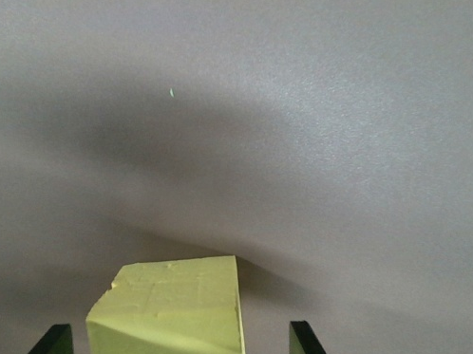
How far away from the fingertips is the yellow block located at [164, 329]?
The yellow block located at [164, 329] sits 2.5cm from the gripper's fingertips.
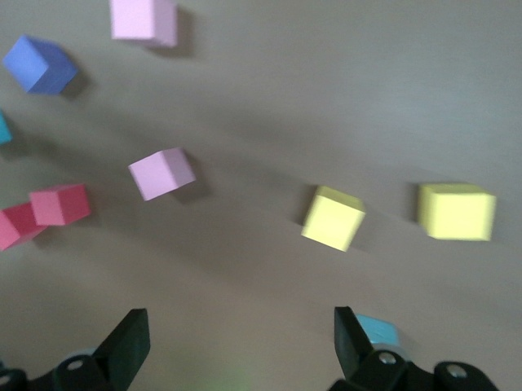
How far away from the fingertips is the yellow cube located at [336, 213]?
The yellow cube located at [336, 213] sits 28.0cm from the gripper's fingertips.
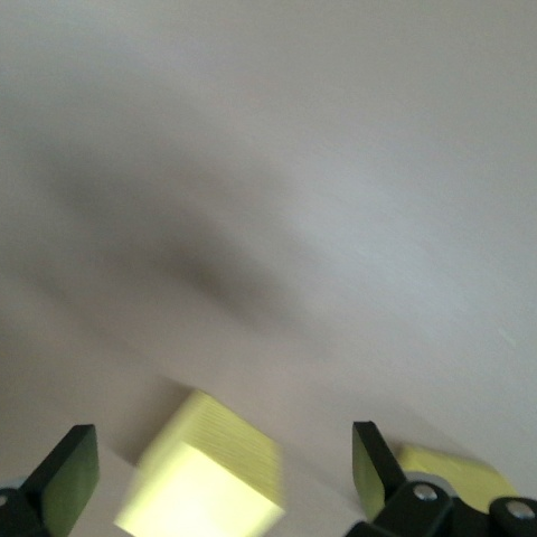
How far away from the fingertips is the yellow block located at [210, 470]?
The yellow block located at [210, 470] sits 7.6cm from the gripper's fingertips.
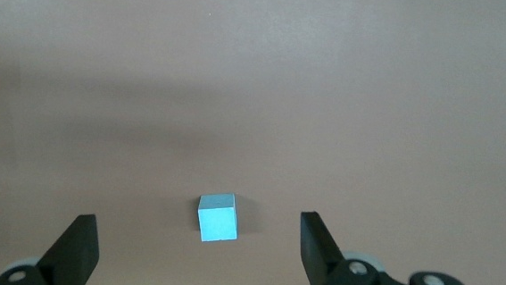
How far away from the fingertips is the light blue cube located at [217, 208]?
The light blue cube located at [217, 208] sits 44.1cm from the gripper's fingertips.
